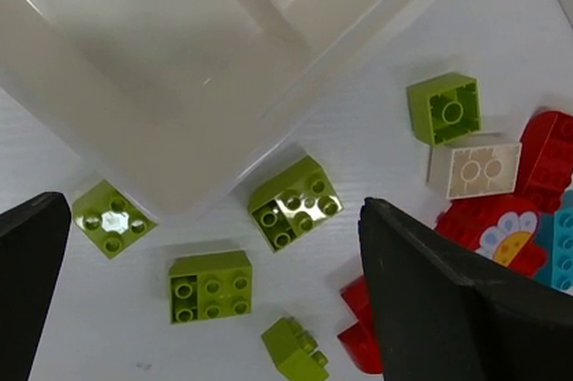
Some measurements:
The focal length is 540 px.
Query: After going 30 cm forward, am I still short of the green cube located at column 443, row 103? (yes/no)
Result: no
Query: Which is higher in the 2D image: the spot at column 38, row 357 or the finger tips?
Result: the finger tips
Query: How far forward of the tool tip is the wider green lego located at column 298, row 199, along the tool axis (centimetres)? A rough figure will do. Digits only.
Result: 8
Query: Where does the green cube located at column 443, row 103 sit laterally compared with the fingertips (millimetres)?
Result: right by 123
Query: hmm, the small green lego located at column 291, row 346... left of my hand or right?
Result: right
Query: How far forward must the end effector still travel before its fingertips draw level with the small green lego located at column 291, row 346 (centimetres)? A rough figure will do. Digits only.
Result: 3
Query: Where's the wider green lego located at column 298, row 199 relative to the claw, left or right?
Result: right
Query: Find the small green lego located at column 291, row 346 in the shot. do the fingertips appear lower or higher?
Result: higher
